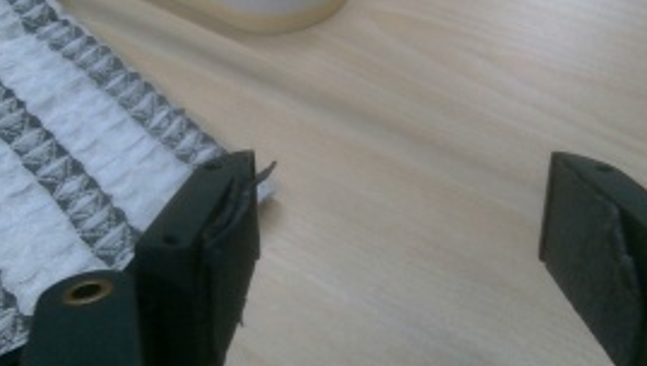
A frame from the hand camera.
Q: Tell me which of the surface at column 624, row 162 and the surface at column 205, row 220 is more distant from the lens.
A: the surface at column 624, row 162
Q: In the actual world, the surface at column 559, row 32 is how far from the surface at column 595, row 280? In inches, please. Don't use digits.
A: six inches
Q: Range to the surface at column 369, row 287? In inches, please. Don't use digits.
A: six inches
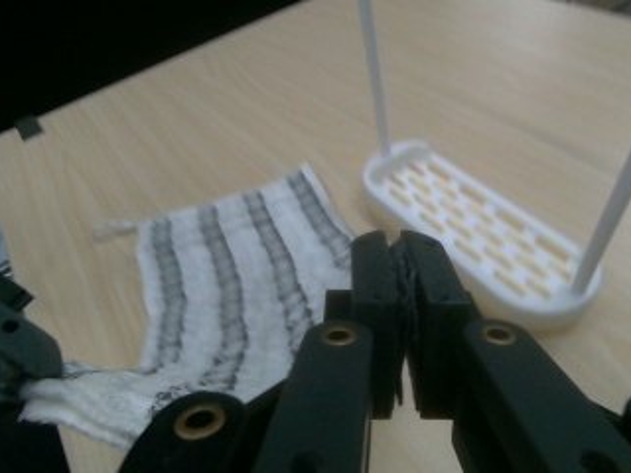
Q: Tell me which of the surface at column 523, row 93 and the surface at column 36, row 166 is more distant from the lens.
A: the surface at column 36, row 166
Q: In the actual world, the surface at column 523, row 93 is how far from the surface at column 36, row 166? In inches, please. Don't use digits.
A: eighteen inches
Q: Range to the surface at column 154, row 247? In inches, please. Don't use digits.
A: thirteen inches
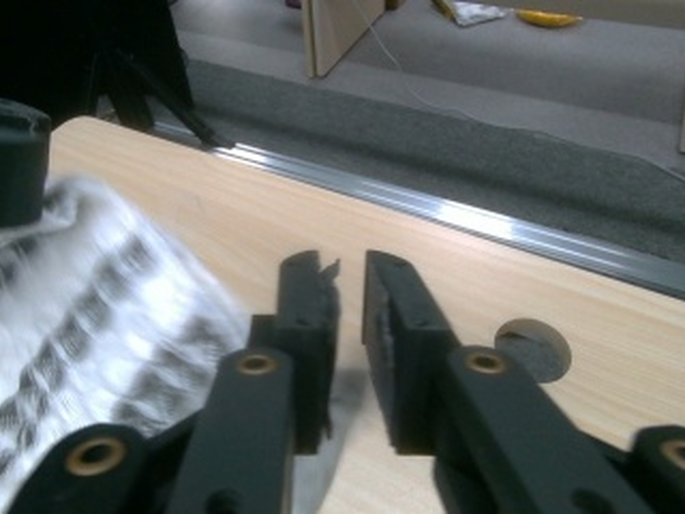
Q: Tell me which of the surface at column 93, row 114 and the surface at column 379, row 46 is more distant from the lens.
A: the surface at column 379, row 46
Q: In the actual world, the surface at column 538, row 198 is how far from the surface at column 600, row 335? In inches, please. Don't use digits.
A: forty-two inches
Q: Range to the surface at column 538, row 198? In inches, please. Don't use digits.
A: fifty-two inches
